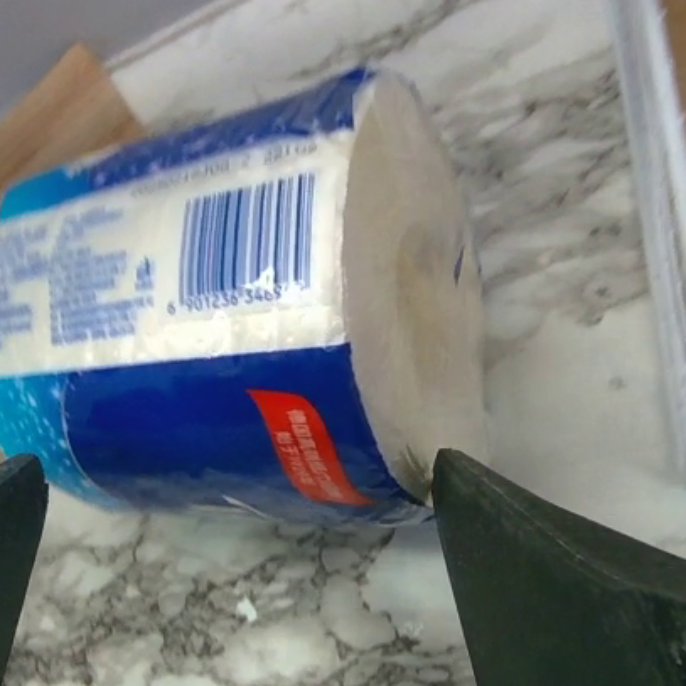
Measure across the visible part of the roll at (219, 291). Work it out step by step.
Physical span ≈ 8.7 cm
Endpoints: (215, 122), (225, 509)
Span in the image = √((225 − 215)² + (509 − 122)²) = 387 px
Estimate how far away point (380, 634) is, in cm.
19.0
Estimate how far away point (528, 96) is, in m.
0.23
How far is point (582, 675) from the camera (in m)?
0.08
